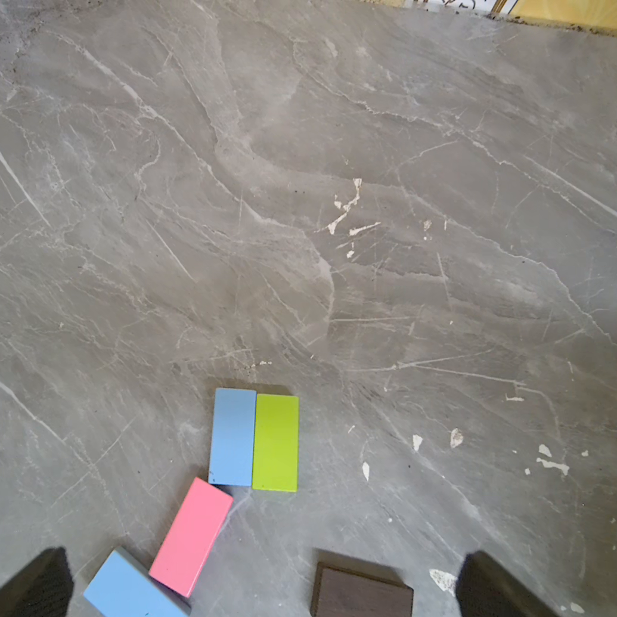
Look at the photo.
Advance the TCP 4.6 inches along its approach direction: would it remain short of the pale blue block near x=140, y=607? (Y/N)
N.

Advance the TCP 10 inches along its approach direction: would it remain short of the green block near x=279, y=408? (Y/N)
N.

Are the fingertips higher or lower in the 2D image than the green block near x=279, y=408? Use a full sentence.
The fingertips are lower in the 2D image.

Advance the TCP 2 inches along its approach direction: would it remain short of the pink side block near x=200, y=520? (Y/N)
Y.

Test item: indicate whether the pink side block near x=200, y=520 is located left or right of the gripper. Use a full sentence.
To grasp the pink side block near x=200, y=520, the jaws have to slide left.

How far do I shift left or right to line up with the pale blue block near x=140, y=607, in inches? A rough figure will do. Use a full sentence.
The lateral offset of the pale blue block near x=140, y=607 from the gripper fingertips is 3 inches left.

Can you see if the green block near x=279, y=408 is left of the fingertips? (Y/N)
N.

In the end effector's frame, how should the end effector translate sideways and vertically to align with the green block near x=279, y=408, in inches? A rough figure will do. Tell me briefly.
Go 1 inch right and 3 inches down.

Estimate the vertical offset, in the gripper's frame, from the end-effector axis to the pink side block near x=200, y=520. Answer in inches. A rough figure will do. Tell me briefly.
Shift 5 inches down.

